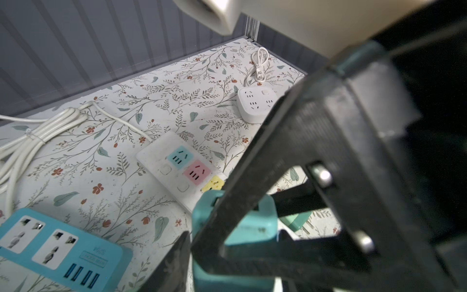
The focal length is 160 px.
the blue socket block seen at (180, 156) lateral position vs fingertips (cm; use signs: + is left) = 9.0
side offset from the gripper to the white power strip seen at (185, 172) (cm; count left as positive) = 7.7
the blue socket block seen at (180, 156) forward distance from tips along the tool axis (cm) = 19.0
